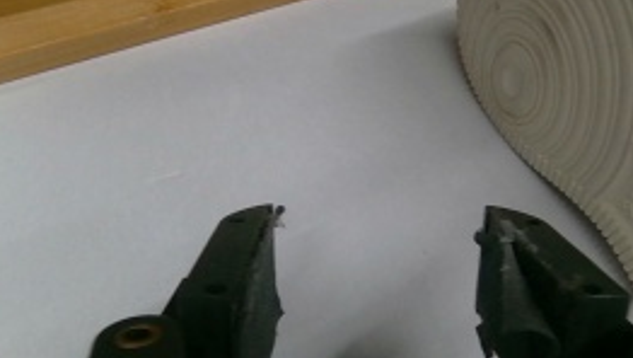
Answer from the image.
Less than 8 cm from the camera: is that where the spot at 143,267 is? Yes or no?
No.
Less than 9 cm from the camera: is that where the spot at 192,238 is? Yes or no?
No.
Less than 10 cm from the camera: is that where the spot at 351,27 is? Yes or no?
No.
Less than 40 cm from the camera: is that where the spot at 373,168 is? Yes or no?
Yes.
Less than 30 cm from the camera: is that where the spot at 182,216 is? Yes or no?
Yes.
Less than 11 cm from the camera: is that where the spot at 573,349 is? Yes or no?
Yes.
